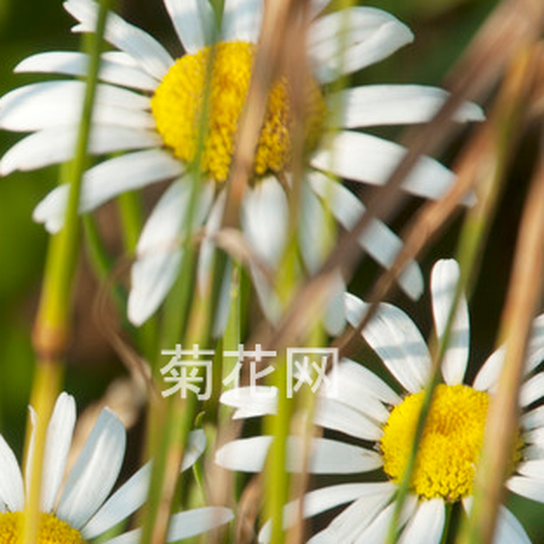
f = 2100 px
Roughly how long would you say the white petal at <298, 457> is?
Roughly 1.6 cm
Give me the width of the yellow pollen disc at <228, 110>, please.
Roughly 1.6 cm
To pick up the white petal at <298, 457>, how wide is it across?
Roughly 0.3 cm
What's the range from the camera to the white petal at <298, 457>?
Roughly 19.4 cm
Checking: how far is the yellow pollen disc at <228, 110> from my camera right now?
Roughly 20.0 cm
